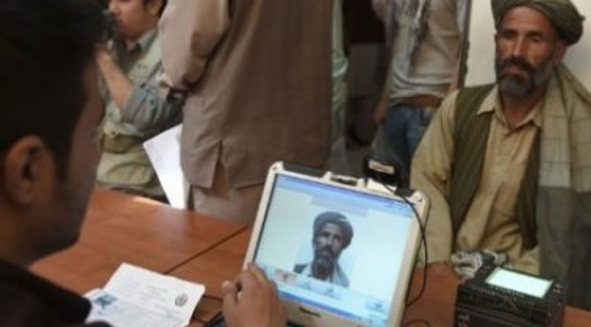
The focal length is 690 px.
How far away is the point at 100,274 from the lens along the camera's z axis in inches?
57.9

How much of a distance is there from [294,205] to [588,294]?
43.9 inches

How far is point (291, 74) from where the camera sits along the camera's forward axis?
197cm

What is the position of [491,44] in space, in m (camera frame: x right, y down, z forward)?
(0.63, -0.38, 2.20)

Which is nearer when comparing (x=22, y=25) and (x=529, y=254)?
(x=22, y=25)

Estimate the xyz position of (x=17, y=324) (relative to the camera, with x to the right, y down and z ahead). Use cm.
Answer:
(-24, 14, 61)

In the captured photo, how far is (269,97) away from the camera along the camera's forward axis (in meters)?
1.95

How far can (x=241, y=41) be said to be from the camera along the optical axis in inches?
73.2

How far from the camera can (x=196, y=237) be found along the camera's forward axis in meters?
1.68

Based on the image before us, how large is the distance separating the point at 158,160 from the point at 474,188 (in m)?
0.93

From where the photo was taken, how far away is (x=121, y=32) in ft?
8.15

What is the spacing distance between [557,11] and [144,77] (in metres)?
1.36

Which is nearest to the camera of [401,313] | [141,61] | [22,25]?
[22,25]

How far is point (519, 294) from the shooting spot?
1100mm

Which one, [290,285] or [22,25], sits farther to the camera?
[290,285]

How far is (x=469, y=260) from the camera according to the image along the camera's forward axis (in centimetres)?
176

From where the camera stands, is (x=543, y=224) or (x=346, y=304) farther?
(x=543, y=224)

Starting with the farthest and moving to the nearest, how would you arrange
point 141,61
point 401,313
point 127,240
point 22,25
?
point 141,61, point 127,240, point 401,313, point 22,25

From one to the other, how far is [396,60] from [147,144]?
107cm

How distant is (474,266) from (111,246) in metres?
0.88

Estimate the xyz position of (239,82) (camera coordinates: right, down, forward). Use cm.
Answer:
(-15, -22, 188)

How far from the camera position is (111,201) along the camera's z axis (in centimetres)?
191

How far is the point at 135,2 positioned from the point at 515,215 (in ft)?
5.00
